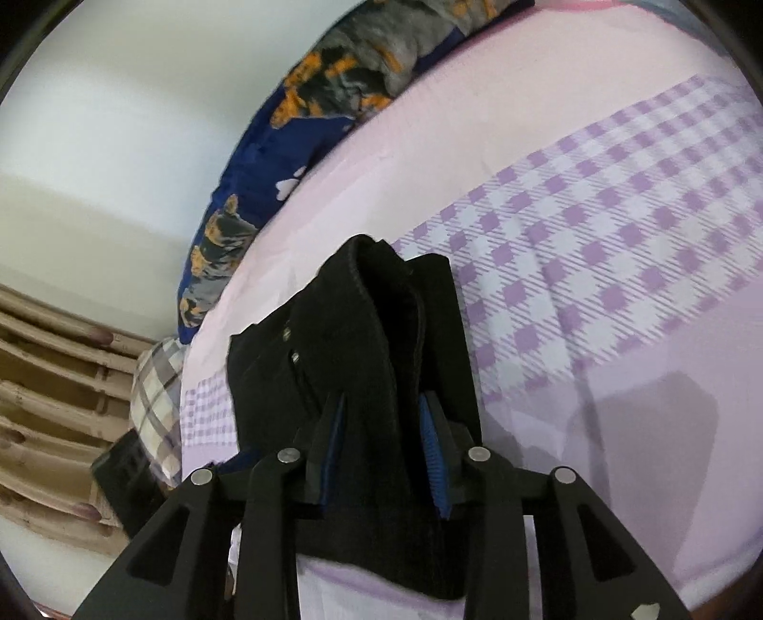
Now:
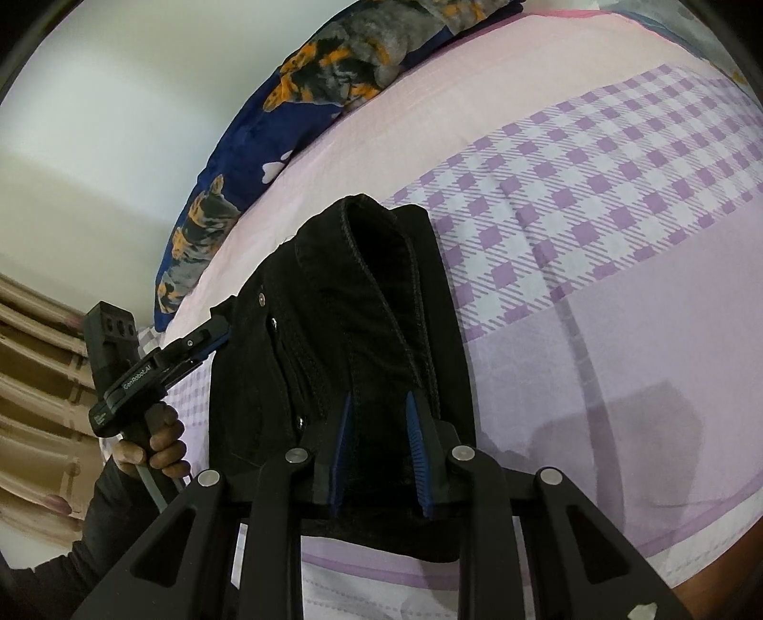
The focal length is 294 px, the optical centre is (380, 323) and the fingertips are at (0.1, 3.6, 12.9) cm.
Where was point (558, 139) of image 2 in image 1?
[588, 175]
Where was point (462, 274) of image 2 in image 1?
[484, 334]
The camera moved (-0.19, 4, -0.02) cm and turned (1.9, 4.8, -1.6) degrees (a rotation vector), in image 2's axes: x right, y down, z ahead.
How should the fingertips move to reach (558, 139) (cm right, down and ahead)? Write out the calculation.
In image 1: (588, 175)
Lens distortion: too large to triangulate
Estimated depth ≈ 13.8 cm
Right of the camera ≈ 11.7 cm
Down from the camera ≈ -12.1 cm
From the fingertips = (right, down, depth) - fingertips = (11.7, -12.1, 13.8) - (0.1, 3.6, 12.9) = (11.6, -15.7, 0.9) cm
Between the fingers? no
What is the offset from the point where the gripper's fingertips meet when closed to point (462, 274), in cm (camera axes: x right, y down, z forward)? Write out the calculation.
In image 1: (484, 334)
Lens distortion: small
Without the rotation = (484, 334) rotated by (-1.9, -4.8, 1.6) degrees = (457, 346)
Disparity in y = 346 - 274 = 72 px
Pixels from centre = 346 - 323 = 23 px
Depth = (focal length × move down - pixels from centre × move ahead) / disparity = (294 × 4 - 23 × (-0.02)) / 72 = (1176 - (-0.46)) / 72 = 1176.46 / 72 = 16.3 cm
Right of the camera ≈ 4.8 cm
Down from the camera ≈ -2.8 cm
From the fingertips = (right, down, depth) - fingertips = (4.8, -2.8, 16.3) - (0.1, 3.6, 12.9) = (4.7, -6.4, 3.4) cm
Between the fingers? no
